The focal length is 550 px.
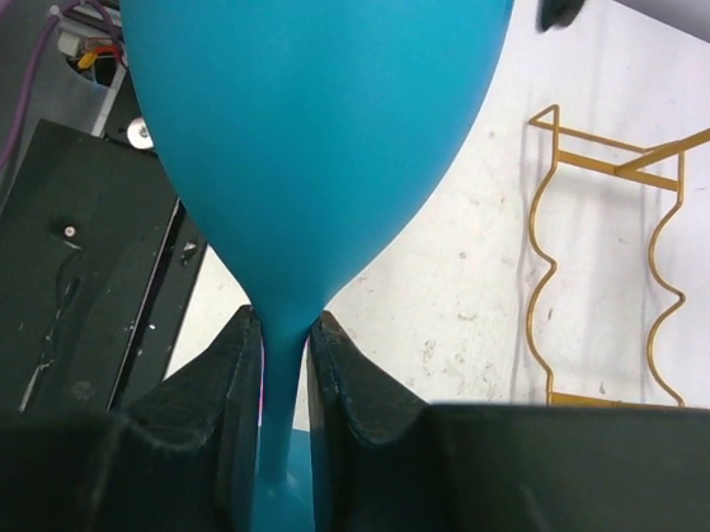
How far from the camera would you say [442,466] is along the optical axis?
41 mm

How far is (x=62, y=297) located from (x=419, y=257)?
1.063ft

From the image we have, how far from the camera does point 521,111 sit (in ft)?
2.00

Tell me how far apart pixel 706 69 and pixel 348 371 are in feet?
2.57

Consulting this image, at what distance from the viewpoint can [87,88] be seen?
1.525 feet

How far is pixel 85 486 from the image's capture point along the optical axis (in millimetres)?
36

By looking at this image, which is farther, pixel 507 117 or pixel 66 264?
pixel 507 117

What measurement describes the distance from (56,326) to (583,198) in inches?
21.13

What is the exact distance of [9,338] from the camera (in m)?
0.41

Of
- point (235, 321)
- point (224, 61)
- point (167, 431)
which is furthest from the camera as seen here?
point (235, 321)

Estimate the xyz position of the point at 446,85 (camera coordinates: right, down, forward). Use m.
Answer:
(0.016, -0.032, 0.098)

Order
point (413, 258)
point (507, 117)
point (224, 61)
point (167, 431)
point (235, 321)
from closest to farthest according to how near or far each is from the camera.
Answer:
1. point (167, 431)
2. point (224, 61)
3. point (235, 321)
4. point (413, 258)
5. point (507, 117)

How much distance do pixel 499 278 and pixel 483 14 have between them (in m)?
0.49

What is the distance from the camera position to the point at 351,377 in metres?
0.10

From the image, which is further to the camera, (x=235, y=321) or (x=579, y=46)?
(x=579, y=46)

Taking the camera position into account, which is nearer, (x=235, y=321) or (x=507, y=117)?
(x=235, y=321)

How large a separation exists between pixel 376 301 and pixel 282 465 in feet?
1.32

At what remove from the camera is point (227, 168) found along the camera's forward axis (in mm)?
100

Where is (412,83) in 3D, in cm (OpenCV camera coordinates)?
(0.9, -3.1, 9.4)

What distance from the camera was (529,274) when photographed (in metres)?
0.58

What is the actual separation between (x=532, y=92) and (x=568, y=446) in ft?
2.11

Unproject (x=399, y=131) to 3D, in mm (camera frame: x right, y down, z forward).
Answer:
(8, -24, 97)

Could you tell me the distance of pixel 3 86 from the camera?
442 millimetres
